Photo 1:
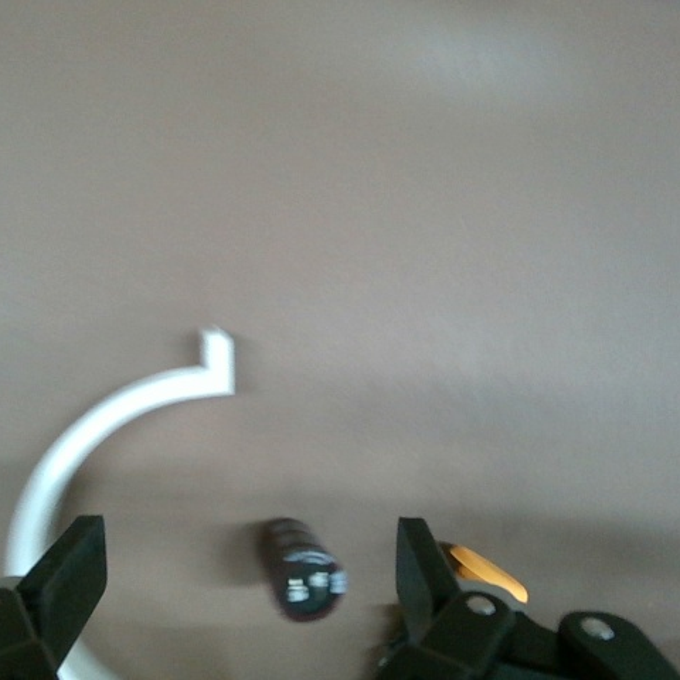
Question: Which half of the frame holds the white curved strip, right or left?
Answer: left

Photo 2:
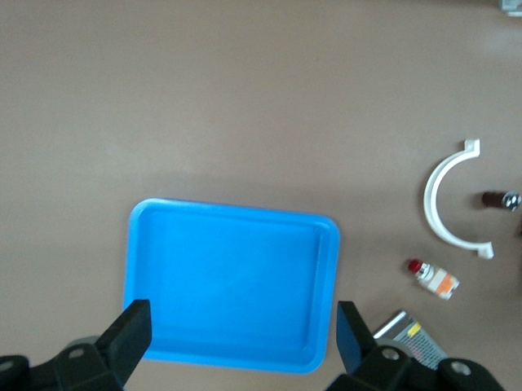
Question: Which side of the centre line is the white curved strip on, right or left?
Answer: right

